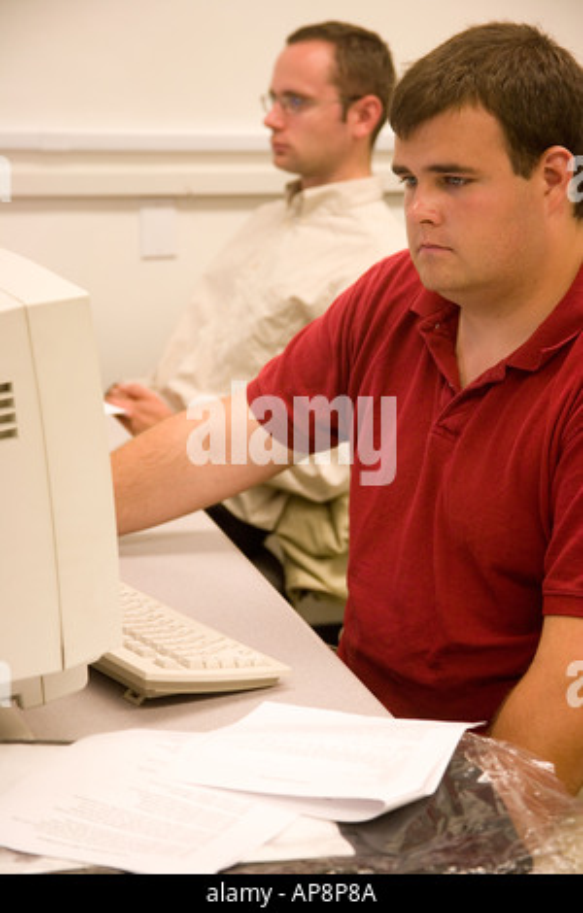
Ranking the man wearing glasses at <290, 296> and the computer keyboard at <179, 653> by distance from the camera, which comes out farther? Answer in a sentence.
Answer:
As for the man wearing glasses at <290, 296> and the computer keyboard at <179, 653>, the farther away is the man wearing glasses.
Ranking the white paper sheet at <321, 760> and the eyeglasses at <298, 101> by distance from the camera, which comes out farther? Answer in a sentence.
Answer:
As for the white paper sheet at <321, 760> and the eyeglasses at <298, 101>, the farther away is the eyeglasses.
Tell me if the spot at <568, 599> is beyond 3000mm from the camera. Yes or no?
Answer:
No.
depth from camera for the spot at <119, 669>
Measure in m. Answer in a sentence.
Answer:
Looking through the camera, the spot at <119, 669> is about 1.907m away.
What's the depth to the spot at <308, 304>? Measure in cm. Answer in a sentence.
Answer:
The camera is separated from the spot at <308, 304> by 295.0cm.
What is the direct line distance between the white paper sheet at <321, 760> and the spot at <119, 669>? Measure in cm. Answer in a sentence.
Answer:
In the real scene, the white paper sheet at <321, 760> and the spot at <119, 669> are separated by 31.4cm, point to point.
